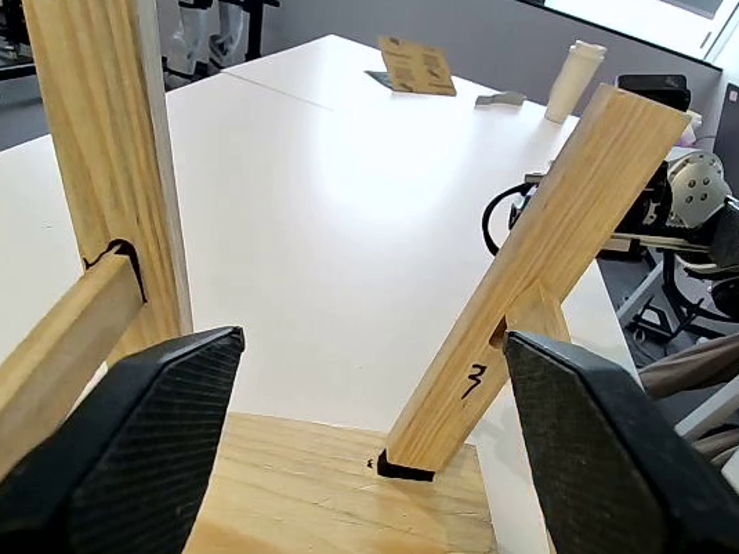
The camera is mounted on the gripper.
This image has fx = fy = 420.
Does the spot at (105, 275) sit beyond the 100 millimetres mark from the camera?
A: Yes B: No

A

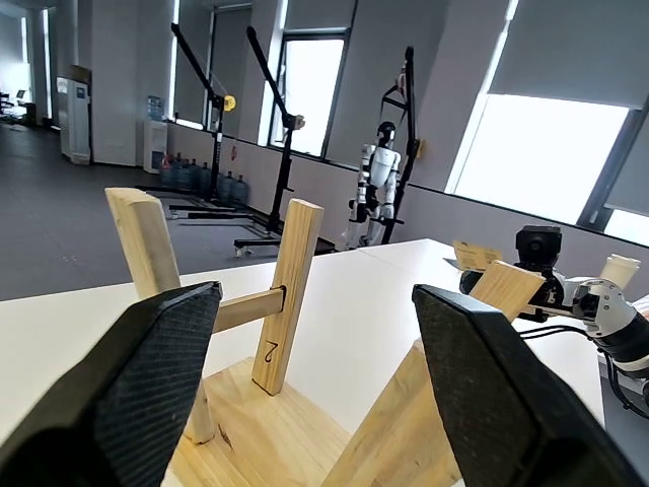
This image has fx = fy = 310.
Does the spot at (433, 373) sit beyond the 200 millimetres mark from the camera?
A: No B: Yes

A

